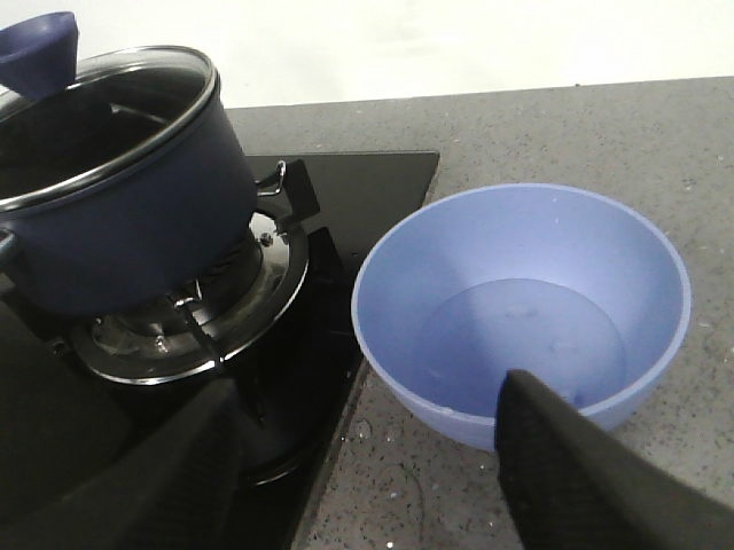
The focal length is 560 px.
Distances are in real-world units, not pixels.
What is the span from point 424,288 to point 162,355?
0.176 m

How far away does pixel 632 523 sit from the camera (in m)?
0.064

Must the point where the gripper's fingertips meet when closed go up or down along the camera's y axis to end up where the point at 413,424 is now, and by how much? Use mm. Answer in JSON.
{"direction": "down", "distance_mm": 54}

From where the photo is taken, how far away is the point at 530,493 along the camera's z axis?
9.7cm

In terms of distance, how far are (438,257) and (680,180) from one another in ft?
0.628

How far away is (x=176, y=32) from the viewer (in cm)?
59.7

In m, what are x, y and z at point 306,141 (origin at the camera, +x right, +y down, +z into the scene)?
(-0.063, -0.118, 0.543)

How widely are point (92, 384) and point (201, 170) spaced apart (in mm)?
170

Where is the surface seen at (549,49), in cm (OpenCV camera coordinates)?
(15.9, -19.0, 50.4)

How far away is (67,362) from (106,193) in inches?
6.84

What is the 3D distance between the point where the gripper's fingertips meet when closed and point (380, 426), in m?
0.194

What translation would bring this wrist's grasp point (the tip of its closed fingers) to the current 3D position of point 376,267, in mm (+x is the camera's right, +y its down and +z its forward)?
(2, -29, 175)

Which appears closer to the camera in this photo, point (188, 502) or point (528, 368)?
point (188, 502)

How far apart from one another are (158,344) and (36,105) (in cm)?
15.7

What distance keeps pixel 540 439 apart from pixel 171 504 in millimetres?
56

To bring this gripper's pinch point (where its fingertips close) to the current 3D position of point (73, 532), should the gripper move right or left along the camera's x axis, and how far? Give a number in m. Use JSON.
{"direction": "left", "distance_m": 0.034}

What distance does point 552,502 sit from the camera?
0.288ft

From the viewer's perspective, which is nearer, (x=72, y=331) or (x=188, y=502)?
(x=188, y=502)

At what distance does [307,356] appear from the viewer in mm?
345

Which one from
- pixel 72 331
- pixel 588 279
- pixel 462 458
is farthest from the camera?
pixel 72 331

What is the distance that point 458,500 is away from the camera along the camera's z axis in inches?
10.44

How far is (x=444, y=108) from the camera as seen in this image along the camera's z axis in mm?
528

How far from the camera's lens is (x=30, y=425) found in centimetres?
35.4

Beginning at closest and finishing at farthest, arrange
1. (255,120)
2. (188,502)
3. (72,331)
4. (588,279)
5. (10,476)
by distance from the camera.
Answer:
(188,502)
(588,279)
(10,476)
(72,331)
(255,120)

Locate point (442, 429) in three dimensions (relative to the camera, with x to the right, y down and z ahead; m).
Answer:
(0.030, 0.070, 0.236)

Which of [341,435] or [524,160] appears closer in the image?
[341,435]

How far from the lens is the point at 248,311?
373 mm
